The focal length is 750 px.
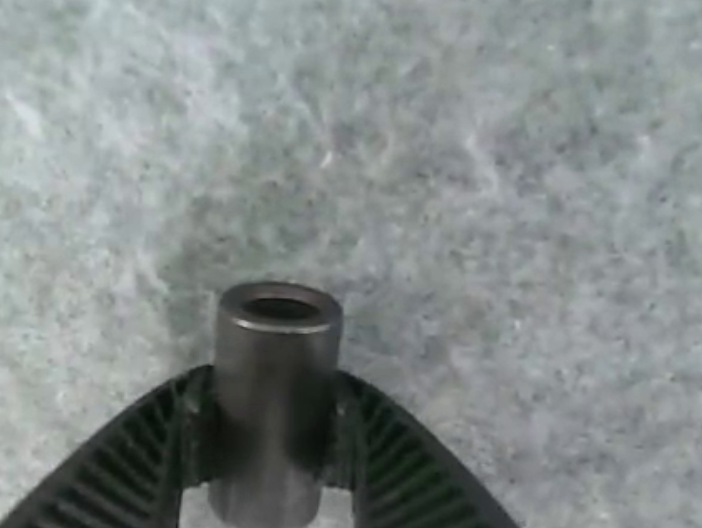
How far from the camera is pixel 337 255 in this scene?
0.12 meters

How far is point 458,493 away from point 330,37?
0.228ft

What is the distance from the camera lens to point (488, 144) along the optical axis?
0.398 ft

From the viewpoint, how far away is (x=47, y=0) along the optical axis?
0.12 m

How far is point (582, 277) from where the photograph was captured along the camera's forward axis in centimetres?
12.6

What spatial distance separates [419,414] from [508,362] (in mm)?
17

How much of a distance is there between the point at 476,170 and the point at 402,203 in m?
0.01

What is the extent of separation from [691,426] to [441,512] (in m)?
0.06

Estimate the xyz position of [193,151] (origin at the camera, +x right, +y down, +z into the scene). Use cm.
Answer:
(-2.5, -1.8, 12.0)

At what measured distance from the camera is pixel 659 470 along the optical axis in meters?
0.13

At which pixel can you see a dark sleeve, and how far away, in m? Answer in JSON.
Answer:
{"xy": [278, 331], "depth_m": 0.104}

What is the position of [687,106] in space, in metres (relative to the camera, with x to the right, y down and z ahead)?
(0.053, -0.025, 0.121)

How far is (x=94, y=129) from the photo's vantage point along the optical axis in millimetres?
119

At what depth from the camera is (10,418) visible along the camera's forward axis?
0.13 metres

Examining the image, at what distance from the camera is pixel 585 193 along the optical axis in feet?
0.40
